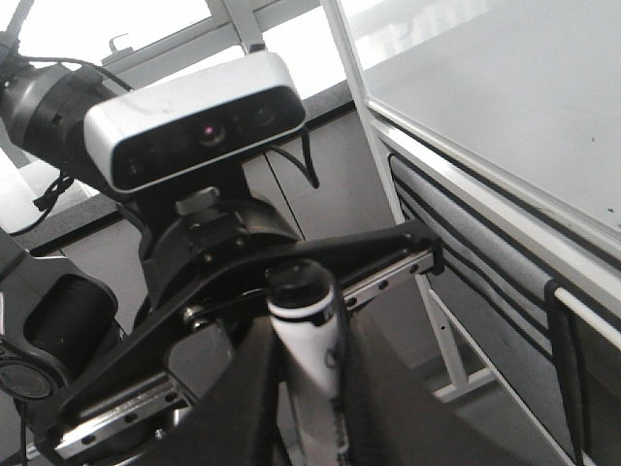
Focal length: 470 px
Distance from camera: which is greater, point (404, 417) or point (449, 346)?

Probably point (449, 346).

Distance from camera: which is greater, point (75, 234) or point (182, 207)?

Probably point (75, 234).

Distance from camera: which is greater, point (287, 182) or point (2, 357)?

Probably point (287, 182).

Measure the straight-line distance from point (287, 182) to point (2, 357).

approx 56.3 cm

